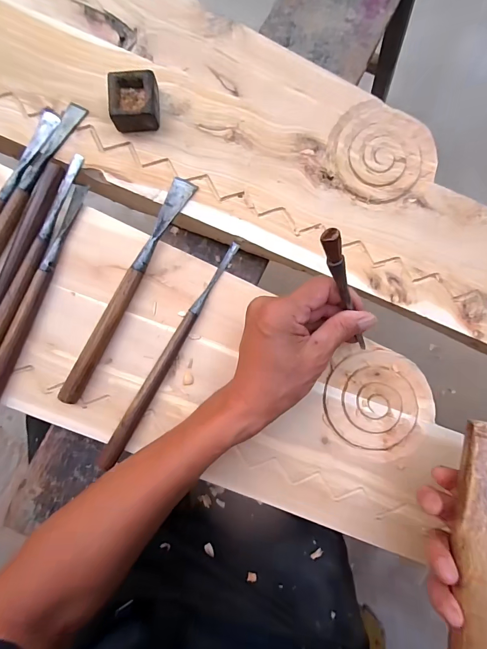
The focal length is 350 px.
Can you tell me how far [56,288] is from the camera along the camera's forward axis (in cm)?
37.0

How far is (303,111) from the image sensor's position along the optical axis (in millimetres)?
377

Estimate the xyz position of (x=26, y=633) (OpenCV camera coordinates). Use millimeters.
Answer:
(-150, 214, 245)

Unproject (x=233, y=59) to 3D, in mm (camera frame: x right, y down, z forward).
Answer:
(-11, -283, 378)

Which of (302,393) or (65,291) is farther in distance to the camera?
(65,291)

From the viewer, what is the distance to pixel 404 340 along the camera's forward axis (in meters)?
0.959

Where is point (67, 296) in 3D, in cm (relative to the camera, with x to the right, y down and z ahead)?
(-18.4, -2.9, 37.0)

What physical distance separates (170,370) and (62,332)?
122 mm

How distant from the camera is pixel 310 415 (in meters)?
0.355

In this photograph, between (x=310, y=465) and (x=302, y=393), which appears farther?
(x=310, y=465)

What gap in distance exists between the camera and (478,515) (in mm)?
257

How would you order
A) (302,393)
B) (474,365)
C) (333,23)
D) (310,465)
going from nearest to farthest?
(302,393)
(310,465)
(333,23)
(474,365)

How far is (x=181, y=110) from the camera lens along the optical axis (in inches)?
14.80

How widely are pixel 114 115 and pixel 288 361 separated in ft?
0.968

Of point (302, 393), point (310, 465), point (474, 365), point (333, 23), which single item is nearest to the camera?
point (302, 393)

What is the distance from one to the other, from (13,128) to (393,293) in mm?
436

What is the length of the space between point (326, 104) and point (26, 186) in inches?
12.82

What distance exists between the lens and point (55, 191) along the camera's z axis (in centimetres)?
37.2

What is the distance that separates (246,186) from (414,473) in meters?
0.334

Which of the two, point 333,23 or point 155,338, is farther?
point 333,23

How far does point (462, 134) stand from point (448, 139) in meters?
0.037

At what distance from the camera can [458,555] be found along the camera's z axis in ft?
0.847

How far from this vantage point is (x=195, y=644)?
0.326 meters
